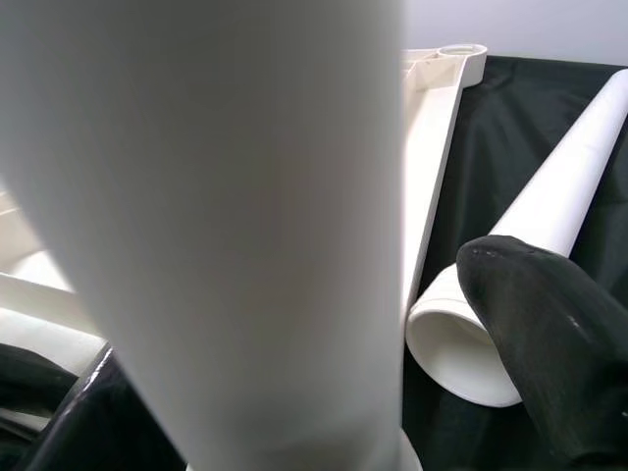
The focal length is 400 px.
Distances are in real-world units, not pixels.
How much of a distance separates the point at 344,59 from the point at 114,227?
5.2cm

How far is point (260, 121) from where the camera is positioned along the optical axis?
61mm

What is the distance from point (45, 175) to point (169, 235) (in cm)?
2.5

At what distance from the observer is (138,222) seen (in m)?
0.071

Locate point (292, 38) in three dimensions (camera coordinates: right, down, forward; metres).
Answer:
(-0.003, -0.030, 0.062)

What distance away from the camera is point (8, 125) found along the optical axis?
59 mm

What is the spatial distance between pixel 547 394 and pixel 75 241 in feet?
0.280

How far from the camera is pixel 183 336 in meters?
0.067

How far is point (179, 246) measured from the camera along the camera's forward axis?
0.066m

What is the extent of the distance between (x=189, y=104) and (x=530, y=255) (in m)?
0.067

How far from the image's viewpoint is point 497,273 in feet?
0.262

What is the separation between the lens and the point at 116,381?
6.7 cm

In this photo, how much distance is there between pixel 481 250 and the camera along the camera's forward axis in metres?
0.091

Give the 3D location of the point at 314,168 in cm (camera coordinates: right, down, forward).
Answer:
(0.0, -1.2, 7.5)

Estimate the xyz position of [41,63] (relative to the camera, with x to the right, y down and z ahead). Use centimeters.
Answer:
(-3.6, -2.2, 5.2)

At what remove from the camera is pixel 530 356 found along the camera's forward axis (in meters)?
0.071
